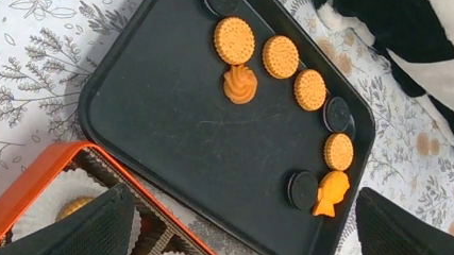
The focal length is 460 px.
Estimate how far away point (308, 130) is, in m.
0.55
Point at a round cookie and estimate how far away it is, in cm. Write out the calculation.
Position in the image: (279, 50)
Edge pixels: (281, 36), (281, 79)
Size in the image = 79 - 36 = 43 px
Real size ≈ 4.7 cm
Depth = focal length * real size / size in the image = 460 * 4.7 / 43 = 50.3 cm
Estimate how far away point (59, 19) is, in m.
0.36
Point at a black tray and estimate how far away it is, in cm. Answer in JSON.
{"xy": [217, 150], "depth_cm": 46.2}
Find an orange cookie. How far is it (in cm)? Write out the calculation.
Position in the image: (235, 41)
Edge pixels: (234, 17), (234, 64)
Size in the image = 64 - 17 = 47 px
Real size ≈ 4.8 cm
Depth = focal length * real size / size in the image = 460 * 4.8 / 47 = 47.0 cm
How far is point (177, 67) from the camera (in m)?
0.43
